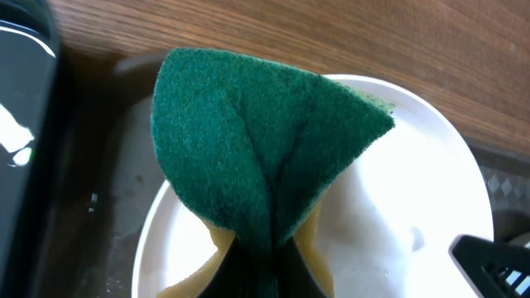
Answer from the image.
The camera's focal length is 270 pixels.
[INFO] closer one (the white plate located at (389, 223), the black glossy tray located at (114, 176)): black glossy tray
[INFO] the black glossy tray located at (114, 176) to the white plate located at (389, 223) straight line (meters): 0.154
